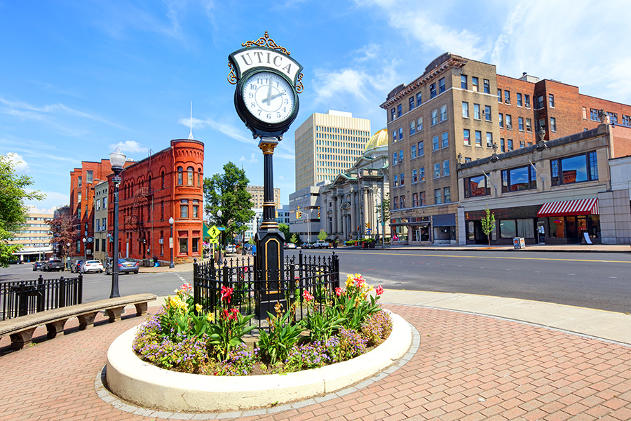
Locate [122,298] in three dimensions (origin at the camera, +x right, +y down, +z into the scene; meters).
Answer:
(-5.21, 2.37, 9.34)

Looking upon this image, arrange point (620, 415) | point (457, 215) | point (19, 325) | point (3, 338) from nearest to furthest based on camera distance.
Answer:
1. point (620, 415)
2. point (19, 325)
3. point (3, 338)
4. point (457, 215)

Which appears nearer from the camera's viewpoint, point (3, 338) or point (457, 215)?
point (3, 338)

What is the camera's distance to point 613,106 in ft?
178

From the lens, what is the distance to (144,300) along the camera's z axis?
31.0 feet

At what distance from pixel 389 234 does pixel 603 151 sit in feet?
166

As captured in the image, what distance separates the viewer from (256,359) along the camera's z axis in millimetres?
4598

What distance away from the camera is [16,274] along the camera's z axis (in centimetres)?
3847

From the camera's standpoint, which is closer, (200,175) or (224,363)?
(224,363)

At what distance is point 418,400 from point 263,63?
6.42 metres

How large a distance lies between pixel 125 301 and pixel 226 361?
19.7 ft

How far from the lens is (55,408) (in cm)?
418

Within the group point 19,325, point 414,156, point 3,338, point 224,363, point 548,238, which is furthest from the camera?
point 414,156

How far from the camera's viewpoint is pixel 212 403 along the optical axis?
12.7 ft

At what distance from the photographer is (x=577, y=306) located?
8.00 m

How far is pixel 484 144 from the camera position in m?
44.9

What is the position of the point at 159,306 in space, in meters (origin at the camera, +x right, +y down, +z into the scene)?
(-5.00, 3.07, 11.11)

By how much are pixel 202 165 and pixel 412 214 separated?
30.3 m

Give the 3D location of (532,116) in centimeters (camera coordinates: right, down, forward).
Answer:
(3055, -1318, 4881)

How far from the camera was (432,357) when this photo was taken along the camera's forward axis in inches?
207

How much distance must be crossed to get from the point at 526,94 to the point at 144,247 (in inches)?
2160

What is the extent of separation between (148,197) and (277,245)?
39473 mm

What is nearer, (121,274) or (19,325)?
(19,325)
